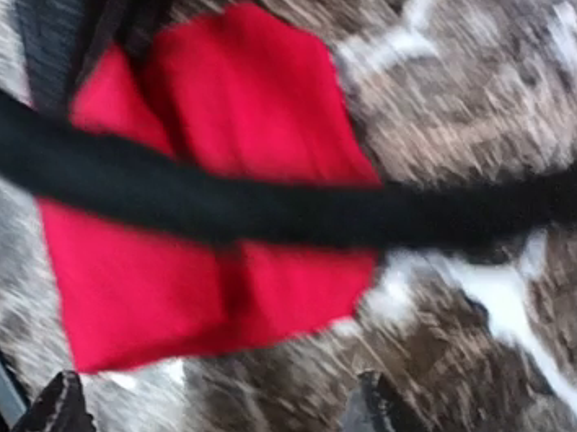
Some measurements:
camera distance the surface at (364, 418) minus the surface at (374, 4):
-50 mm
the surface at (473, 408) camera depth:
123 mm
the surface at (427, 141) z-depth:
131 mm
